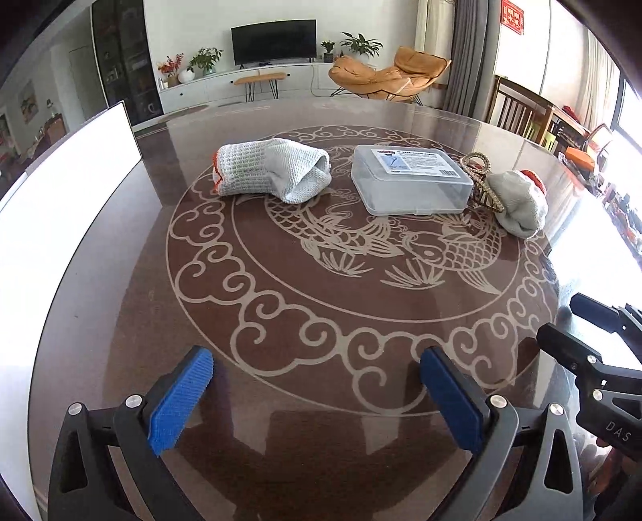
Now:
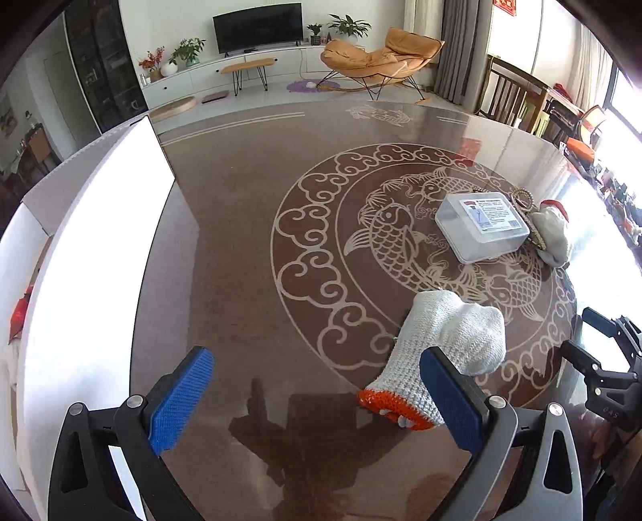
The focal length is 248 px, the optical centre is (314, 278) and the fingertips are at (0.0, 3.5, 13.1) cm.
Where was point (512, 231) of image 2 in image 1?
[441, 178]
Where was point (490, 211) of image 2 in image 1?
[414, 159]
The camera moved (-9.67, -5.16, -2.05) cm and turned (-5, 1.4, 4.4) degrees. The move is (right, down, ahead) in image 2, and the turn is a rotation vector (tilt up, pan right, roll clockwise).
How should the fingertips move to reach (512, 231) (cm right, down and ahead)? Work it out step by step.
In image 1: (441, 178)
Lens distortion: large, but it mostly cancels out here
With the camera's turn undone = (441, 178) rotated by (5, -1.4, -4.4) degrees = (429, 144)
Shift in y = 144 - 231 = -87 px
Pixels from centre = 144 - 278 = -134 px
Depth = (focal length * move down - pixels from centre * move ahead) / shift = (248 * (-5.16) - (-134) * (-2.05)) / (-87) = (-1279.68 - 274.7) / (-87) = -1554.38 / (-87) = 17.9 cm
Right of the camera ≈ 19.1 cm
Down from the camera ≈ -4.5 cm
From the fingertips = (right, down, depth) - fingertips = (19.1, -4.5, 17.9) - (0.0, 3.5, 13.1) = (19.1, -8.0, 4.8) cm
Would the fingertips close on that exact spot? no
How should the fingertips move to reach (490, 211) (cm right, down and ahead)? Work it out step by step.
In image 1: (414, 159)
Lens distortion: too large to triangulate
Depth ≈ 18.2 cm
Right of the camera ≈ 16.4 cm
Down from the camera ≈ -6.3 cm
From the fingertips = (right, down, depth) - fingertips = (16.4, -6.3, 18.2) - (0.0, 3.5, 13.1) = (16.4, -9.8, 5.1) cm
Would the fingertips close on that exact spot? no
